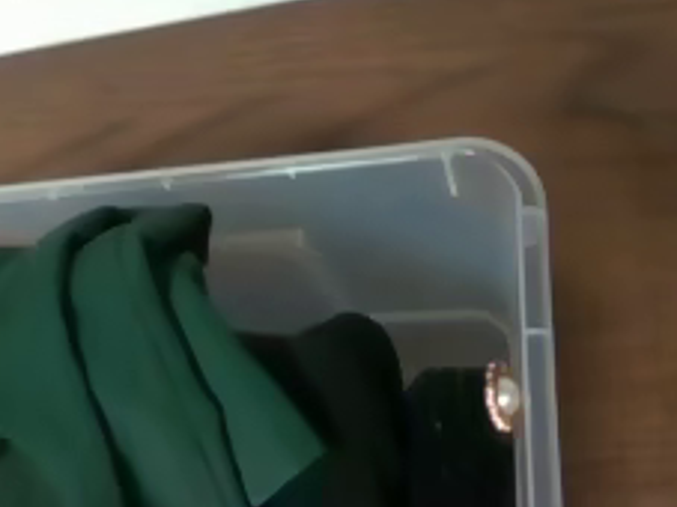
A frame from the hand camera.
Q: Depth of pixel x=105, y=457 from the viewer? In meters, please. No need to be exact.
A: 0.30 m
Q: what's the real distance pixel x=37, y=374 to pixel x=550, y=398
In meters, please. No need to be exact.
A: 0.17 m
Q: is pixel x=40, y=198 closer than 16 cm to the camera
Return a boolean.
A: false
